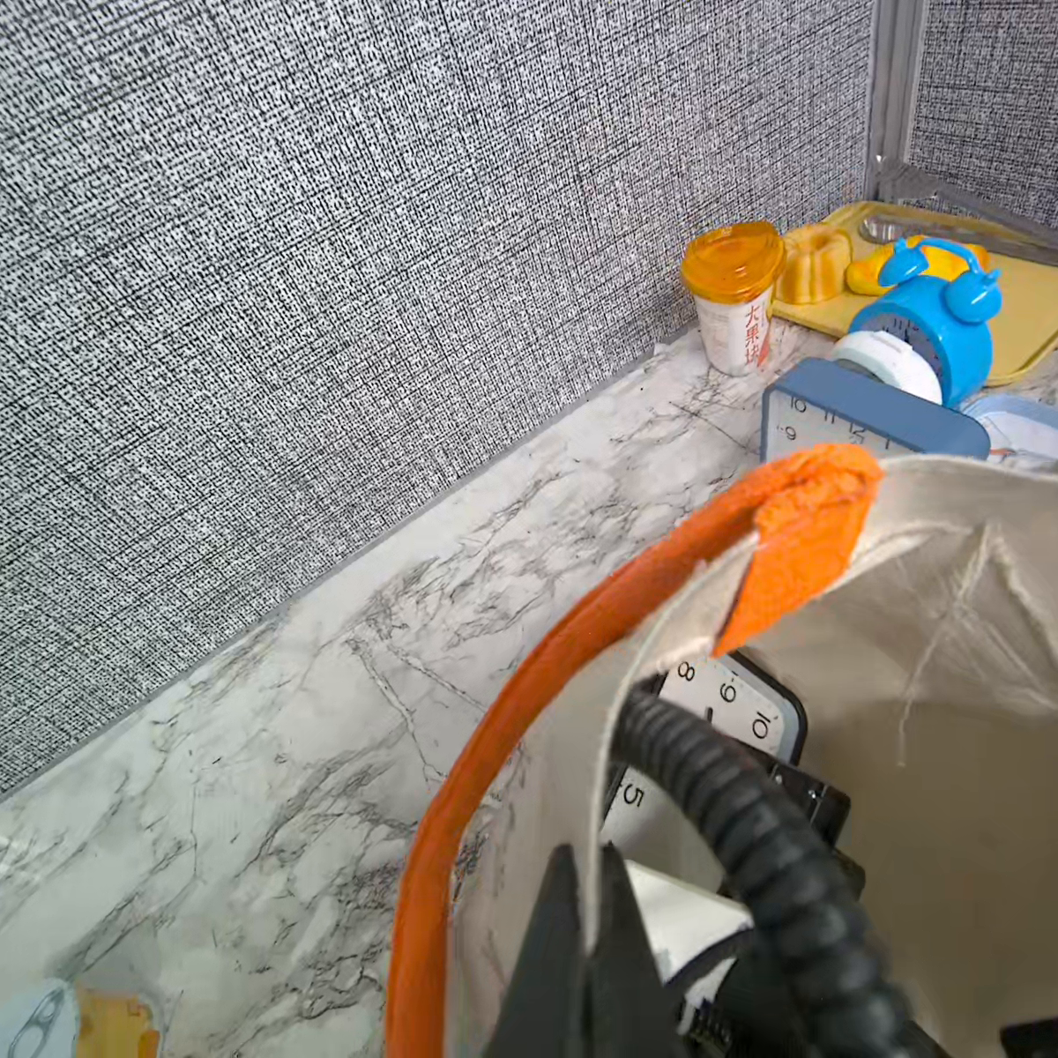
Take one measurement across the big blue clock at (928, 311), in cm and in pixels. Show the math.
True size ≈ 8.8 cm
Edge pixels: (886, 289), (993, 346)
Apparent size = sqrt((993 - 886)^2 + (346 - 289)^2) = 121 px
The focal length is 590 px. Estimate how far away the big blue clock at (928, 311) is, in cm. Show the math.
Depth = focal length * true size / apparent size = 590 * 8.8 / 121 = 42.9 cm
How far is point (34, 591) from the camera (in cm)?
48.3
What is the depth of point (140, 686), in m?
0.564
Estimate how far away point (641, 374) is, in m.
0.629
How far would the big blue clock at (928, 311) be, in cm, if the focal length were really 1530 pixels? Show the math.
Depth = focal length * true size / apparent size = 1530 * 8.8 / 121 = 111.3 cm
